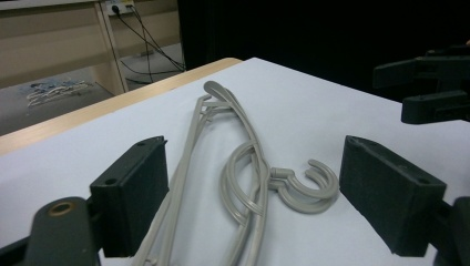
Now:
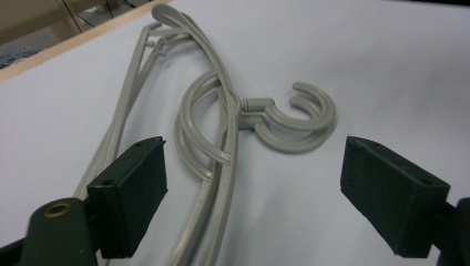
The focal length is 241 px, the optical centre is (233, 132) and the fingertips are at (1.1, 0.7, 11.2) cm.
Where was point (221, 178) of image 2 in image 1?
[254, 225]
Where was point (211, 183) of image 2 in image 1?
[246, 227]
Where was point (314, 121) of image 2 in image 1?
[322, 191]
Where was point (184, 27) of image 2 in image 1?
[228, 101]
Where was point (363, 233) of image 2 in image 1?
out of view
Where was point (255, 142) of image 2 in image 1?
[277, 200]
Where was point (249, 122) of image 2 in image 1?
[275, 185]
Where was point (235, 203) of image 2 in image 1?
[265, 246]
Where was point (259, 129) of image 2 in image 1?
[282, 191]
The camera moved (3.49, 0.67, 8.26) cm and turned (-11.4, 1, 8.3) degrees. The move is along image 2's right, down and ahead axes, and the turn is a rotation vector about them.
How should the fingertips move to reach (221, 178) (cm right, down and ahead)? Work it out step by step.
In image 1: (254, 225)
Lens distortion: small
Without the rotation = (254, 225) rotated by (11.4, -1, -8.3) degrees = (258, 170)
Shift in x = 258 - 221 = 37 px
Pixels from centre = 258 - 233 = 25 px
Depth = (focal length * move right - pixels from centre * move ahead) / shift = (241 * 3.49 - 25 * 8.26) / 37 = (841.09 - 206.5) / 37 = 634.59 / 37 = 17.2 cm
Right of the camera = (x - centre x) * depth / focal length = (221 - 233) * 17.2 / 241 = -0.9 cm
Down from the camera = (y - centre y) * depth / focal length = (178 - 132) * 17.2 / 241 = 3.3 cm
From the fingertips = (right, down, depth) - fingertips = (-0.9, 3.3, 17.2) - (1.1, 0.7, 11.2) = (-2.0, 2.6, 6.0) cm
Would closing now pinch that exact spot? no
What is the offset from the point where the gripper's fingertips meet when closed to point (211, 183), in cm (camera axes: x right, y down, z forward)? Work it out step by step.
In image 1: (246, 227)
Lens distortion: small
Without the rotation = (246, 227) rotated by (11.4, -1, -8.3) degrees = (251, 173)
Shift in x = 251 - 211 = 40 px
Pixels from centre = 251 - 233 = 18 px
Depth = (focal length * move right - pixels from centre * move ahead) / shift = (241 * 3.49 - 18 * 8.26) / 40 = (841.09 - 148.68) / 40 = 692.41 / 40 = 17.3 cm
Right of the camera = (x - centre x) * depth / focal length = (211 - 233) * 17.3 / 241 = -1.6 cm
Down from the camera = (y - centre y) * depth / focal length = (183 - 132) * 17.3 / 241 = 3.7 cm
From the fingertips = (right, down, depth) - fingertips = (-1.6, 3.7, 17.3) - (1.1, 0.7, 11.2) = (-2.7, 3.0, 6.1) cm
Would closing now pinch that exact spot? no
